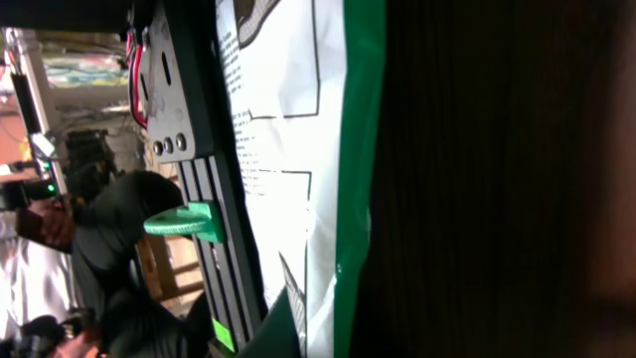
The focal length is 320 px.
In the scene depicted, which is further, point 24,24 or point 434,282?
point 24,24

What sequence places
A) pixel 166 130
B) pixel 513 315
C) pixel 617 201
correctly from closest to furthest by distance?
pixel 617 201, pixel 513 315, pixel 166 130

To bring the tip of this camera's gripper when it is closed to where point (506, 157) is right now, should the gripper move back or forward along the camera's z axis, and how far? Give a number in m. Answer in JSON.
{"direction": "back", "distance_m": 0.019}

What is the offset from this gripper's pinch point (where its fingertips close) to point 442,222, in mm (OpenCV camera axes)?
(37, -22, -3)

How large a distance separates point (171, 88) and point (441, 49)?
120 mm

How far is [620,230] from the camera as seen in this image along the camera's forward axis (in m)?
0.064

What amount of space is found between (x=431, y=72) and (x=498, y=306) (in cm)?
6.5

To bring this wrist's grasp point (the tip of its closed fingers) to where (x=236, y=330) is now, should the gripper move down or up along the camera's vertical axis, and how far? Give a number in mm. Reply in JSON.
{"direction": "down", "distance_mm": 54}

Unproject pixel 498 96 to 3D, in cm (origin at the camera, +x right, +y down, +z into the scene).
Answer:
(4.2, -1.9, 7.4)

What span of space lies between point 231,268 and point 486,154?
13.9cm

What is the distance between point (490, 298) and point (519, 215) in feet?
0.085

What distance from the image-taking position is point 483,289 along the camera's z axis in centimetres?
8.8

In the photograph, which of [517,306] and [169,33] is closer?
[517,306]

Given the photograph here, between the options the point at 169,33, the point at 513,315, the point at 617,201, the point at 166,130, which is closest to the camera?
the point at 617,201

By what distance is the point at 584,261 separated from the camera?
6.9cm

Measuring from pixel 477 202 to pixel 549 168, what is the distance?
18 mm

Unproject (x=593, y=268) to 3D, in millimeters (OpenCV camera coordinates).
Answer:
(60, 19, 68)

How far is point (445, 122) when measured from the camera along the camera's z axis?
0.277 feet

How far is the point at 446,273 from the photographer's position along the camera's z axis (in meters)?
0.095

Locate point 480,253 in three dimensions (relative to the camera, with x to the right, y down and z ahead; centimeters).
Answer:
(4.4, 2.0, 8.6)

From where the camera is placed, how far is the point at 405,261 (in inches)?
4.13

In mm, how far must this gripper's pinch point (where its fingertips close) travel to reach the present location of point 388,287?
32

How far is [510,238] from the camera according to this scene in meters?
0.079

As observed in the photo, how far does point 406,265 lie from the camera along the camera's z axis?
0.105 metres

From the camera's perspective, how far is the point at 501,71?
7.2cm
